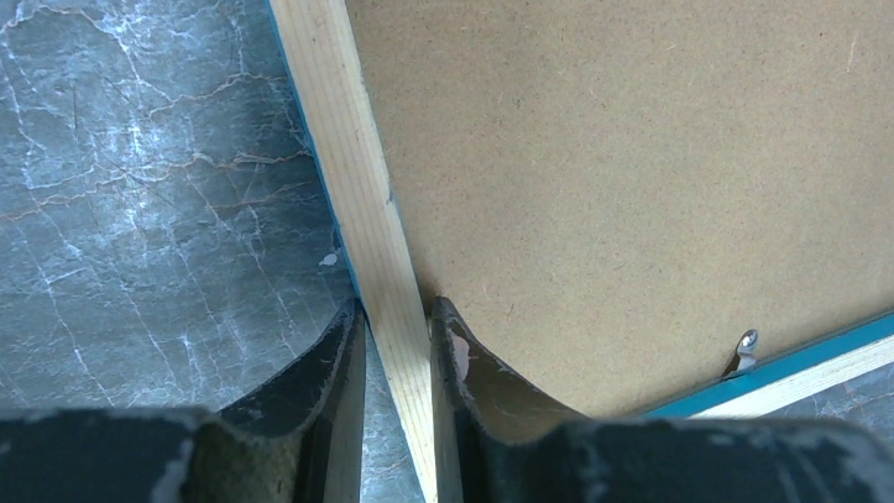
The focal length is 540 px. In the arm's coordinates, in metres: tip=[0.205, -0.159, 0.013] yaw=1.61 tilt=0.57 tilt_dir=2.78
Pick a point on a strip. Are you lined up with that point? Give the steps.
Strip: pixel (395, 287)
Going straight down, the gripper lands at: (393, 303)
Offset right in the image ≈ -0.002 m
Offset up in the image ≈ 0.010 m
Image right, in the arm's axes = (cos(yaw), sin(yaw)) = (cos(1.61), sin(1.61)) = (-0.039, 0.999)
Image up, in the arm's axes = (-sin(yaw), cos(yaw)) = (-0.999, -0.039)
Move = offset right × image right + offset up × image up = -0.002 × (-0.039, 0.999) + 0.010 × (-0.999, -0.039) = (-0.010, -0.002) m
Target = tip + move = (0.205, -0.159) + (-0.010, -0.002) = (0.195, -0.161) m
Length of the move = √((-0.010)² + (-0.002)²) = 0.010 m
Lined up (within 0.02 m)? 0.010 < 0.02, so yes
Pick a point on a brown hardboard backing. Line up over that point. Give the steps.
Brown hardboard backing: pixel (646, 104)
Going straight down, the gripper lands at: (393, 303)
Offset right in the image ≈ 0.072 m
Offset up in the image ≈ 0.054 m
Image right, in the arm's axes = (cos(yaw), sin(yaw)) = (cos(1.61), sin(1.61)) = (-0.039, 0.999)
Image up, in the arm's axes = (-sin(yaw), cos(yaw)) = (-0.999, -0.039)
Move = offset right × image right + offset up × image up = 0.072 × (-0.039, 0.999) + 0.054 × (-0.999, -0.039) = (-0.057, 0.070) m
Target = tip + move = (0.205, -0.159) + (-0.057, 0.070) = (0.148, -0.089) m
Length of the move = √((-0.057)² + 0.070²) = 0.090 m
Already lined up (within 0.02 m)? 0.090 ≥ 0.02, so no
